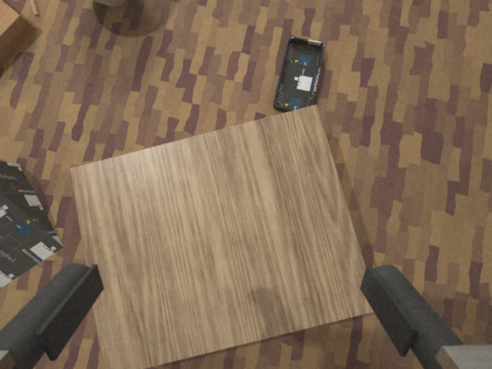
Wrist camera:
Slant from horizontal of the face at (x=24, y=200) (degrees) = 90
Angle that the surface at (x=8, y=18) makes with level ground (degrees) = 0
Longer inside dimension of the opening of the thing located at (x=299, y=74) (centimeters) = 8.3
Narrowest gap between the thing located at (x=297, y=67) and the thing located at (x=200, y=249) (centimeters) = 1.1
